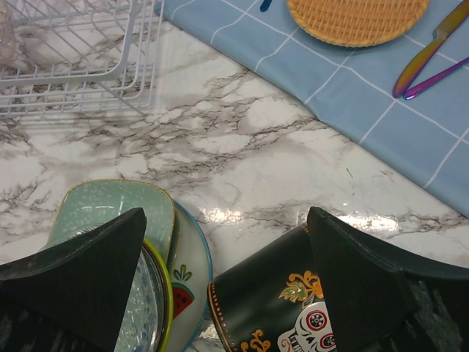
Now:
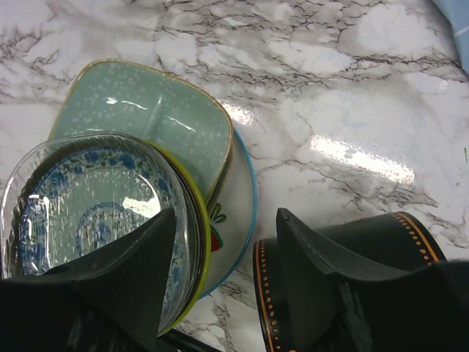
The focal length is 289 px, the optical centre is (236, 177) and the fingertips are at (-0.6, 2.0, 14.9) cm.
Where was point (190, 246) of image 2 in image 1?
[156, 295]
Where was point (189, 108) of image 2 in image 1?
[143, 198]
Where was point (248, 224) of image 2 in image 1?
[206, 273]
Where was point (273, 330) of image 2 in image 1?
[231, 343]
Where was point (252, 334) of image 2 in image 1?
out of view
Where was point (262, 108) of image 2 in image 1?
[200, 186]
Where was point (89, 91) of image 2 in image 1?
[72, 207]
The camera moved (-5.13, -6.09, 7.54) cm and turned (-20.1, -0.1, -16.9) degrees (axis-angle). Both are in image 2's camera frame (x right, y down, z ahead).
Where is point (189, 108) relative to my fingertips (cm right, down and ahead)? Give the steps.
Match in image 1: (143, 198)
Lens distortion: small
Without the rotation = (143, 198) rotated by (20.1, 0.1, 16.9) degrees = (152, 66)
Parallax in y = 66 − 108 = -42 px
Pixels from centre = 66 − 177 = -111 px
Depth = (focal length × move down − pixels from centre × move ahead) ÷ parallax = (289 × (-6.09) − (-111) × 7.54) ÷ (-42) = (-1760.01 − (-836.94)) ÷ (-42) = -923.07 ÷ (-42) = 22.0 cm
Right of the camera = (x − centre x) × depth ÷ focal length = (189 − 236) × 22.0 ÷ 289 = -3.6 cm
Down from the camera = (y − centre y) × depth ÷ focal length = (108 − 177) × 22.0 ÷ 289 = -5.3 cm
From the fingertips = (right, down, depth) − fingertips = (-3.6, -5.3, 22.0) − (-0.6, 2.0, 14.9) = (-3.0, -7.3, 7.1) cm
If I closed now, would that point be between the fingertips? no
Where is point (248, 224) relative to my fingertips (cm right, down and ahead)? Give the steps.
Match in image 1: (206, 273)
Lens distortion: small
Without the rotation = (206, 273) rotated by (20.1, 0.1, 16.9) degrees = (197, 158)
Parallax in y = 158 − 224 = -66 px
Pixels from centre = 158 − 177 = -19 px
Depth = (focal length × move down − pixels from centre × move ahead) ÷ parallax = (289 × (-6.09) − (-19) × 7.54) ÷ (-66) = (-1760.01 − (-143.26)) ÷ (-66) = -1616.75 ÷ (-66) = 24.5 cm
Right of the camera = (x − centre x) × depth ÷ focal length = (248 − 236) × 24.5 ÷ 289 = 1.0 cm
Down from the camera = (y − centre y) × depth ÷ focal length = (224 − 177) × 24.5 ÷ 289 = 4.0 cm
From the fingertips = (right, down, depth) − fingertips = (1.0, 4.0, 24.5) − (-0.6, 2.0, 14.9) = (1.6, 2.0, 9.6) cm
If I closed now, would that point be between the fingertips? no
